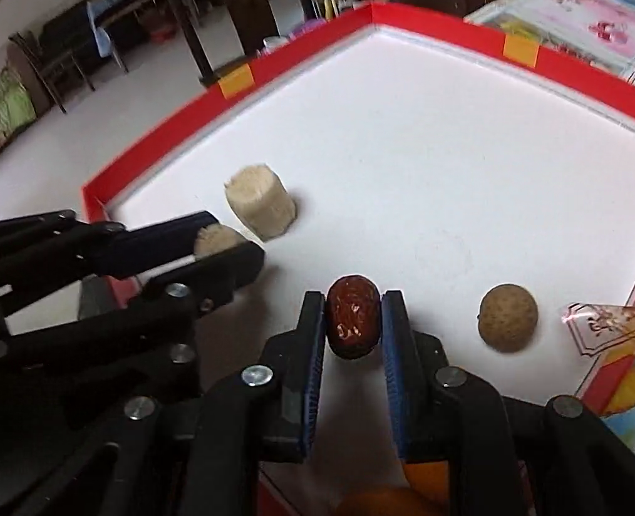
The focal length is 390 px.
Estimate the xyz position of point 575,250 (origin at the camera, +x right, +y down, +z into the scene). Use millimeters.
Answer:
(108, 0, 137)

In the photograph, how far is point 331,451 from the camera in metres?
0.124

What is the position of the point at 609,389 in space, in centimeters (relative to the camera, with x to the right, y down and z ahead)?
(8.6, 4.4, 8.7)

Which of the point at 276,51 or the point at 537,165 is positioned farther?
the point at 276,51

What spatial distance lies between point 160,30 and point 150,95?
1.422 meters

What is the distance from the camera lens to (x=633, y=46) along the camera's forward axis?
0.687 feet

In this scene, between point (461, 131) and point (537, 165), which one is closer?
point (537, 165)

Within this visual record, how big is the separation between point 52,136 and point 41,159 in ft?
1.130

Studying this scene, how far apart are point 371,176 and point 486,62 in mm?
127

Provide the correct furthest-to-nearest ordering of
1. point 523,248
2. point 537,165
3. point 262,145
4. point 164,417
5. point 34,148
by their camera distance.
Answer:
point 34,148, point 262,145, point 537,165, point 523,248, point 164,417

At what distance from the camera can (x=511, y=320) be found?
116 mm

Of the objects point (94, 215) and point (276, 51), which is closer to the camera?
point (94, 215)

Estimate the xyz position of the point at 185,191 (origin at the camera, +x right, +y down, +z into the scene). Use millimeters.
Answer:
(-79, -37, 218)

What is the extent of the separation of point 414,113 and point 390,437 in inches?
6.76

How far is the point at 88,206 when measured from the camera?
198mm

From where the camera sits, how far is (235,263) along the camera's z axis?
144 mm

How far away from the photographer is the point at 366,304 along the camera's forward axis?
11.7 cm

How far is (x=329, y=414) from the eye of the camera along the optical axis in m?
0.131

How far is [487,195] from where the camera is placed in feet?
0.536

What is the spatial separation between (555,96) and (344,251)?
164 mm

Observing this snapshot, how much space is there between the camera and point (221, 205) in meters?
0.203

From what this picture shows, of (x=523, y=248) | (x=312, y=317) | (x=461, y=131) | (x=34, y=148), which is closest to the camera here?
(x=312, y=317)

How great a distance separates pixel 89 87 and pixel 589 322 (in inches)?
161.24
